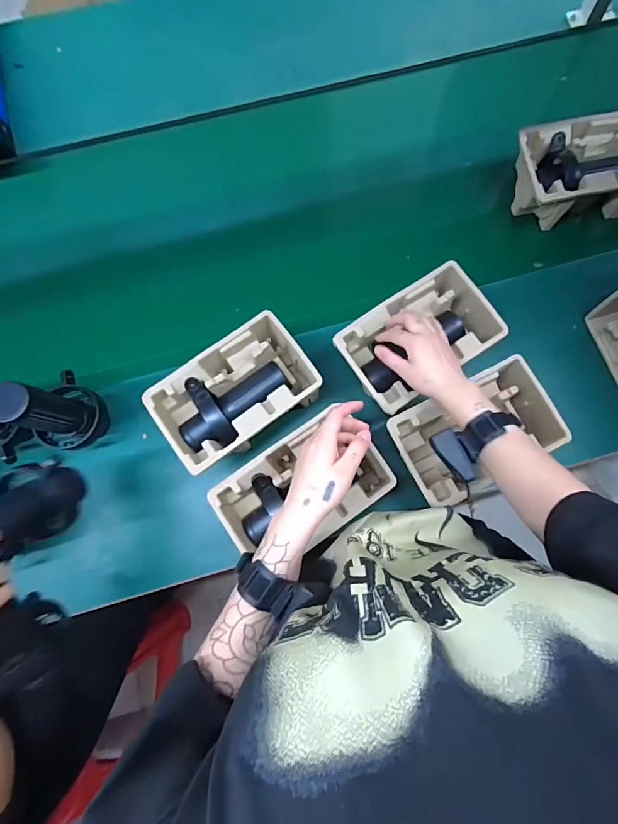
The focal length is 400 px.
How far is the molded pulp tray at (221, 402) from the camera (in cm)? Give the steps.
Opposite edges: (167, 441), (302, 349)
True span ≈ 25.0 cm
Apparent span = √((302 − 167)² + (441 − 349)²) = 163 px
Distance from the camera = focal length × true span ÷ apparent span = 400 × 25.0 ÷ 163 = 61.3 cm
